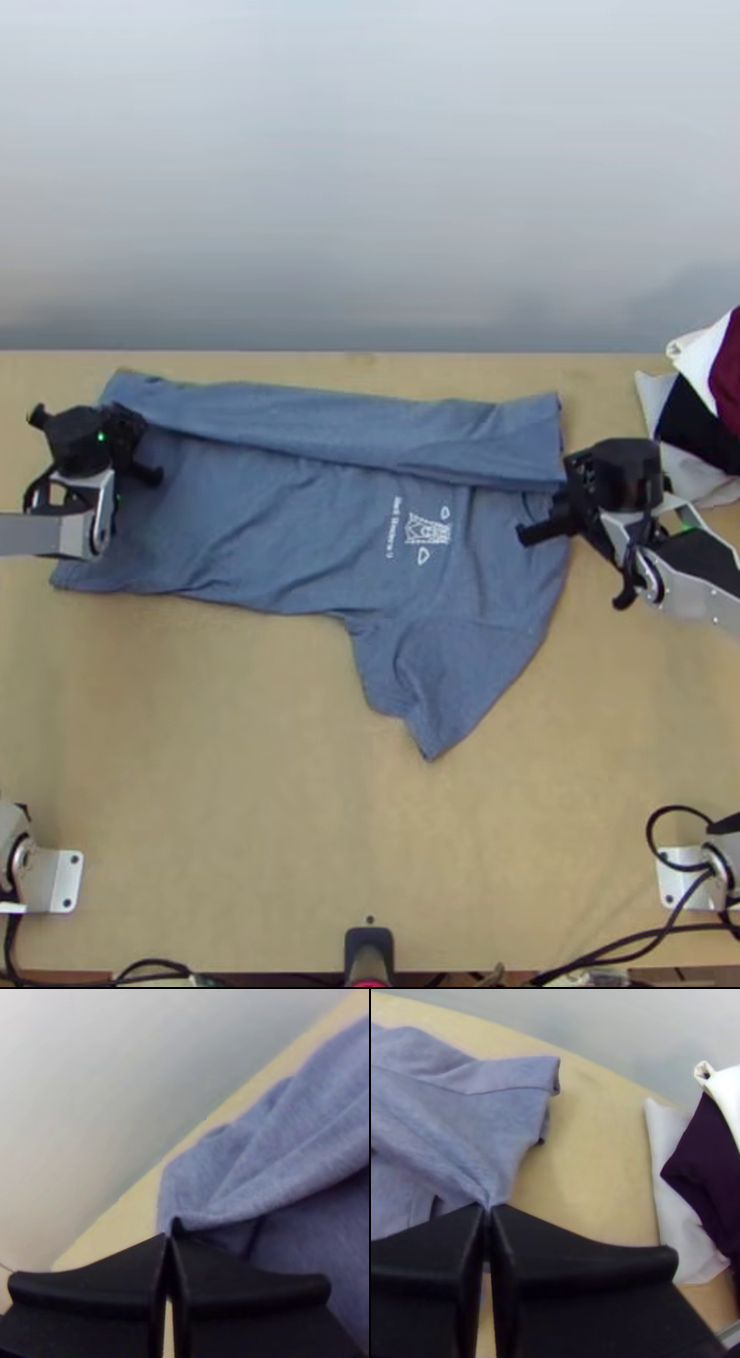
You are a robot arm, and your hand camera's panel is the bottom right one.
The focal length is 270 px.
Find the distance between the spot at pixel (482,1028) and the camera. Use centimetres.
29
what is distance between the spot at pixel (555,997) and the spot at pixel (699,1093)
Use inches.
13
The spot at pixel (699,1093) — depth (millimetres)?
472
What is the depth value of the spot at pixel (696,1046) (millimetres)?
399
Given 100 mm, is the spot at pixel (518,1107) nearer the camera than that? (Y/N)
N
